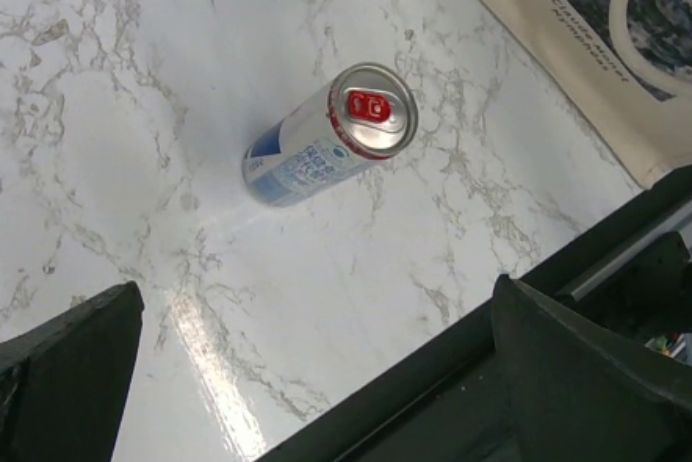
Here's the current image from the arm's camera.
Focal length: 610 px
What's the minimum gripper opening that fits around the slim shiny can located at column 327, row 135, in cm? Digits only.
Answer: 4.9
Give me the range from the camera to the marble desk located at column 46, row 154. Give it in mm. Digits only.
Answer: 365
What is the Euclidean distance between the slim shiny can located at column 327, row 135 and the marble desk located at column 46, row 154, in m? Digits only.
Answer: 0.175
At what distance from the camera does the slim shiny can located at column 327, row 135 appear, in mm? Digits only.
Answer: 316
